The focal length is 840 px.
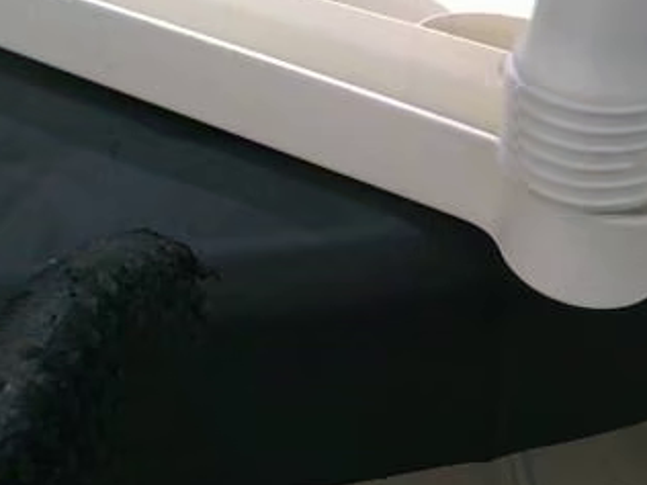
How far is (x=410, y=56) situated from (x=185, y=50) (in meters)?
0.08

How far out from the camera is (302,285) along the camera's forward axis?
26.2cm

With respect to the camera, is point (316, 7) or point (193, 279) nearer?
point (193, 279)

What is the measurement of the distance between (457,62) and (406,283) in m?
0.08

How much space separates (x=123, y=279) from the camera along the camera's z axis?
8.5 cm

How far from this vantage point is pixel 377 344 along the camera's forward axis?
0.27 m

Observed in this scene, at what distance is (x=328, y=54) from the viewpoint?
12.21 inches

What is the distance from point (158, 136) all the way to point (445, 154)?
0.367 ft

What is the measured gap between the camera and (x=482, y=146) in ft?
0.81

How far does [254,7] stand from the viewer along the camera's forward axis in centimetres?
32.4

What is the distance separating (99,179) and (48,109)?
0.166 feet

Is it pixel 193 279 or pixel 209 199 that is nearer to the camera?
pixel 193 279

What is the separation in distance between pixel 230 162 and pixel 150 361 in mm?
215

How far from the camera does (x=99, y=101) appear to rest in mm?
326

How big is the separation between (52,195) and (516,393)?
17.1 cm

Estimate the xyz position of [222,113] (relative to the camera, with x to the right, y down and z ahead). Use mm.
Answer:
(-36, -46, 300)

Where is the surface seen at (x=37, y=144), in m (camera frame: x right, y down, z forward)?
(-0.101, -0.036, 0.307)

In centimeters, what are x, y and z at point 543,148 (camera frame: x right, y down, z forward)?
(5.8, -2.5, 21.8)

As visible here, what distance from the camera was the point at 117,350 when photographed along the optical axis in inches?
3.16

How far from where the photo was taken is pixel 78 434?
72mm

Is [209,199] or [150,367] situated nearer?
[150,367]
